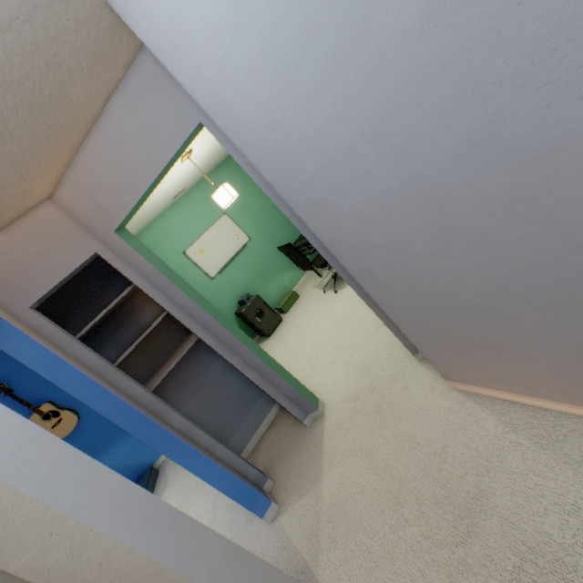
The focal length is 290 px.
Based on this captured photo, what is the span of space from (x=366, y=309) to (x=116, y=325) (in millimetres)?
2416

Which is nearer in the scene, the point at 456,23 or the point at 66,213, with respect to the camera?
the point at 456,23

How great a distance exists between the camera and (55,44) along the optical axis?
107 centimetres

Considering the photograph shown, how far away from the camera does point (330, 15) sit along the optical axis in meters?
0.71

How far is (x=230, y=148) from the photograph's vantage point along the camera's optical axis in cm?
160

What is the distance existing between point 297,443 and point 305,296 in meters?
2.71

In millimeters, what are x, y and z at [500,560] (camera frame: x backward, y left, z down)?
(-1145, -821, 1057)

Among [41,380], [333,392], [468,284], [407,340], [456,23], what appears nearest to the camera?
[456,23]

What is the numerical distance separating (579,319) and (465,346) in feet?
1.69

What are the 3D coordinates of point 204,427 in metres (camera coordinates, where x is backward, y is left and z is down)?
(-2.67, 0.80, 1.25)

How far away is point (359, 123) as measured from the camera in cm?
88

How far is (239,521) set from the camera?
2297 mm

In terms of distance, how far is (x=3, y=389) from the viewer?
3447mm

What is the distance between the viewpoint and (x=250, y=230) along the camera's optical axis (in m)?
5.15

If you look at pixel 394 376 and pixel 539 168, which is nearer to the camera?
pixel 539 168

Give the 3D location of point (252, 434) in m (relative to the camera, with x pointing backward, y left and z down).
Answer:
(-2.87, 0.38, 1.41)

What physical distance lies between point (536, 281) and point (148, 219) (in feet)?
14.5

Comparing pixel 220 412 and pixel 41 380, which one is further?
pixel 41 380

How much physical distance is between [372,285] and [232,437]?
7.06 ft

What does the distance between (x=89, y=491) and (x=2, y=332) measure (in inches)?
50.1

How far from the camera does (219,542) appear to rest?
101 cm

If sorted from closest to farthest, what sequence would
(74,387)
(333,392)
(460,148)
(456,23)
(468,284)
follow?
(456,23) < (460,148) < (468,284) < (74,387) < (333,392)

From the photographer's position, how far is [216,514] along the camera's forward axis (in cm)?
255
